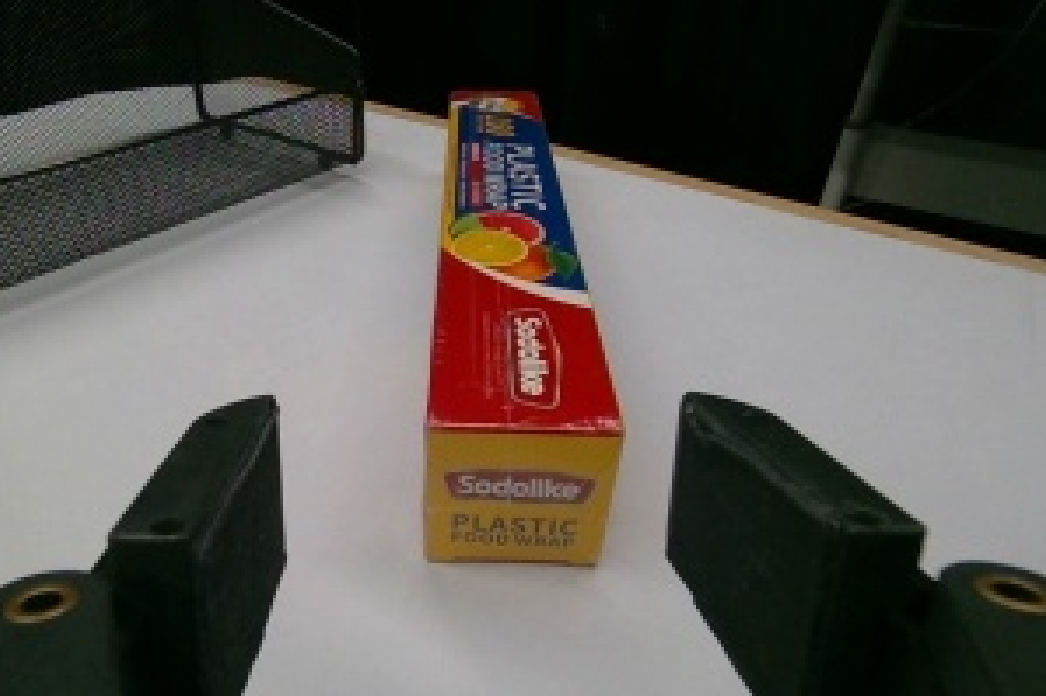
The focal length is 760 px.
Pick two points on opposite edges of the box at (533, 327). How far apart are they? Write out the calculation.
True size ~ 5.1 cm
Edges: (434, 324), (595, 330)
Size in the image = sqrt((595 - 434)**2 + (330 - 324)**2) = 161 px
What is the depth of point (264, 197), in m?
0.478
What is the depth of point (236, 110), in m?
0.544
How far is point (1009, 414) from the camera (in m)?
0.304
